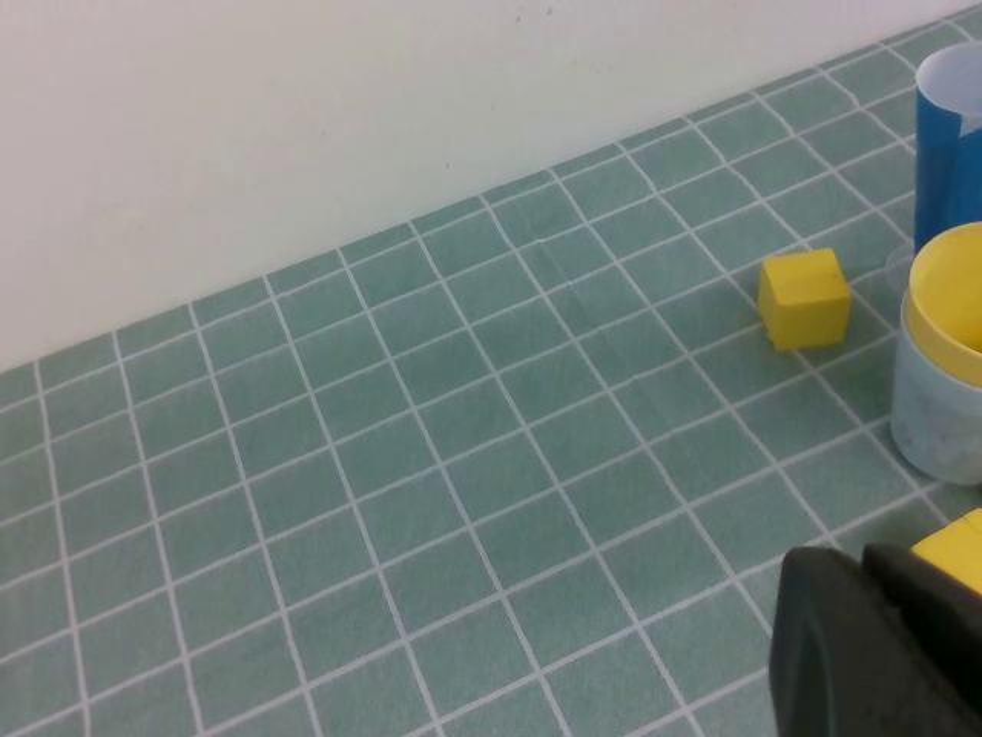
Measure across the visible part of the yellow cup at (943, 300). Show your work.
Actual span ≈ 5.7 cm
Opposite edges: (943, 234), (943, 369)
Span in the image = 369 − 234 = 135 px
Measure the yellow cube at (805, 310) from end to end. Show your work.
Actual span ≈ 4.8 cm
Opposite edges: (797, 254), (811, 345)
Span in the image = √((811 − 797)² + (345 − 254)²) = 92 px
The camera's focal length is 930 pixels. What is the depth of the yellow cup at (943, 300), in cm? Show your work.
Distance from the camera = focal length × actual span ÷ span in the image = 930 × 5.7 ÷ 135 = 39.3 cm
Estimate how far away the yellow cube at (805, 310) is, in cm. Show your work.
Distance from the camera = focal length × actual span ÷ span in the image = 930 × 4.8 ÷ 92 = 48.5 cm
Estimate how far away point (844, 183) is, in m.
0.574
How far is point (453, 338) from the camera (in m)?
0.541
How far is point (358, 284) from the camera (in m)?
0.582
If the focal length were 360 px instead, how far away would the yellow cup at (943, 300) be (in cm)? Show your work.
Distance from the camera = focal length × actual span ÷ span in the image = 360 × 5.7 ÷ 135 = 15.2 cm
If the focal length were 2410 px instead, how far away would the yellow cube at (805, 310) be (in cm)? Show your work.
Distance from the camera = focal length × actual span ÷ span in the image = 2410 × 4.8 ÷ 92 = 125.7 cm
